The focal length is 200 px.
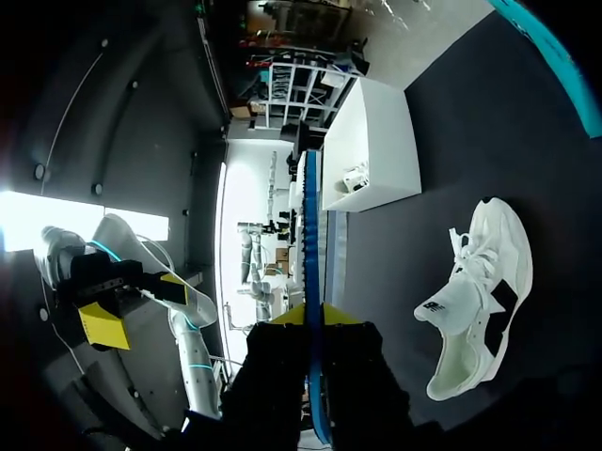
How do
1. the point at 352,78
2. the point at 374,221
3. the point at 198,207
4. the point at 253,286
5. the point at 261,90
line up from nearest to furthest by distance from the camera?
the point at 374,221, the point at 253,286, the point at 352,78, the point at 261,90, the point at 198,207

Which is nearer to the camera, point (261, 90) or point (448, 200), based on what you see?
point (448, 200)

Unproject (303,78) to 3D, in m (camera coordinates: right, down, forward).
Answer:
(-0.244, -3.117, 3.135)

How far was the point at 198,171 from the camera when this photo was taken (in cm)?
421.6

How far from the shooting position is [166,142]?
9.020 feet

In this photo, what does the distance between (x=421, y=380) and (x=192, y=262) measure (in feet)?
17.14

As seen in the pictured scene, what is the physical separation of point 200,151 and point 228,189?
4.344ft

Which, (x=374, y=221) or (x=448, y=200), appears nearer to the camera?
(x=448, y=200)

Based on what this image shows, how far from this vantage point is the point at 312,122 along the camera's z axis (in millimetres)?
4243

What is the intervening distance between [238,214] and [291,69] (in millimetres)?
3441

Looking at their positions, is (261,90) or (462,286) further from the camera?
(261,90)

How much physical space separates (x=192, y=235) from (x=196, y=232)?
13.3 centimetres

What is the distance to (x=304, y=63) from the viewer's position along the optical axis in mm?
2240

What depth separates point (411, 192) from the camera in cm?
40.3

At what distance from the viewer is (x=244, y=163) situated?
4523mm

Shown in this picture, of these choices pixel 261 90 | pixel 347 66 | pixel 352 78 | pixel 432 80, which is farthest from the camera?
pixel 261 90

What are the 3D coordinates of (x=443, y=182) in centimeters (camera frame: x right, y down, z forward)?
(25.6, -9.7, 32.7)

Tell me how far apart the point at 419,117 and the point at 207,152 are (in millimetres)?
5212

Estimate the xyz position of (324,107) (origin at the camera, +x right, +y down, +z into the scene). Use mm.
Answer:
(199, -2565, 3514)

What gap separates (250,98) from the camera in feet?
9.94

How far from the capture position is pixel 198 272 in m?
4.21

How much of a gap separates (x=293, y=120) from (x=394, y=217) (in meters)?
4.84

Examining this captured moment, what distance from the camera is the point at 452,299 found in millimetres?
166
